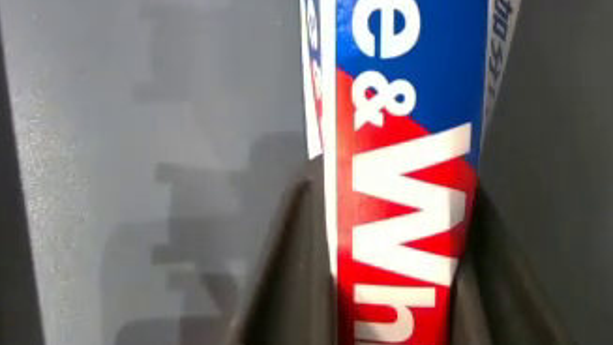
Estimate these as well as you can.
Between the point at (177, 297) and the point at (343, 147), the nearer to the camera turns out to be the point at (343, 147).
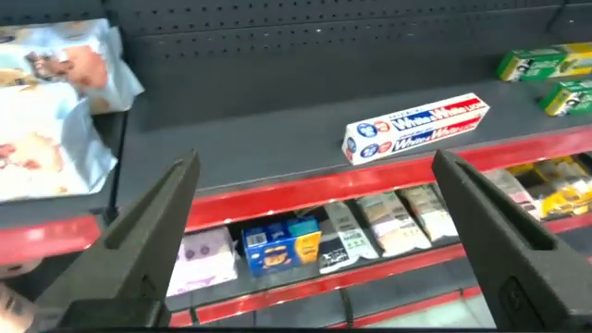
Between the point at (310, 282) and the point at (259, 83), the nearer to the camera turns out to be the point at (259, 83).
